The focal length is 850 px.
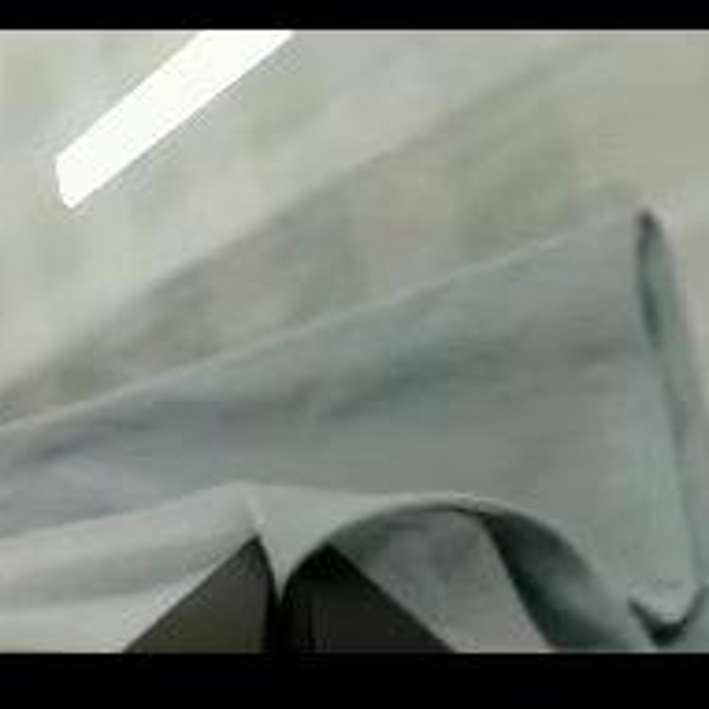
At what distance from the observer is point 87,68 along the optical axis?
0.386 m

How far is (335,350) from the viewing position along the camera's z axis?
11.73 inches

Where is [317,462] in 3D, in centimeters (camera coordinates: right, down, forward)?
(-1.3, 3.8, 30.0)

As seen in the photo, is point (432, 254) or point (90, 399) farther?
point (90, 399)

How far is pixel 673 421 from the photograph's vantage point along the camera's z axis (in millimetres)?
235

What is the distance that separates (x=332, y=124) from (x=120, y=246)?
4.95 inches

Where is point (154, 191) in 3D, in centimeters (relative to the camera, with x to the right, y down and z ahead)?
(-8.6, -7.0, 36.1)

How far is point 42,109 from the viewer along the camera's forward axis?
16.07 inches

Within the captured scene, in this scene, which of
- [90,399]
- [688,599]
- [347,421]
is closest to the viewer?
[688,599]

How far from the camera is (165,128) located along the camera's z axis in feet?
1.164

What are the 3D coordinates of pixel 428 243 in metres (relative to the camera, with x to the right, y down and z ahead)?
(0.024, -0.036, 0.279)

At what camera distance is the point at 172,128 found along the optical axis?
1.156 ft

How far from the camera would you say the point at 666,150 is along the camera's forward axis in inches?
9.27

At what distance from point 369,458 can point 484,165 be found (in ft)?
0.330

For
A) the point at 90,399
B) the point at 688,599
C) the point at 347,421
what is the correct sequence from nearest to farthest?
the point at 688,599, the point at 347,421, the point at 90,399

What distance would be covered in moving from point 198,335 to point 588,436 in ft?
0.545

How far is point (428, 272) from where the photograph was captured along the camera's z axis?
0.279 meters

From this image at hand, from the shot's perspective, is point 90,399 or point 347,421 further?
point 90,399

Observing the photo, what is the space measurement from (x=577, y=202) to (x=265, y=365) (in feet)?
0.416

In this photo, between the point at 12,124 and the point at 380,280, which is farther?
the point at 12,124

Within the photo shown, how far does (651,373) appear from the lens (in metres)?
0.238

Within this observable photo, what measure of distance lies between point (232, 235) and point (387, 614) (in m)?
0.216

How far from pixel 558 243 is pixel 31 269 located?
0.277 metres
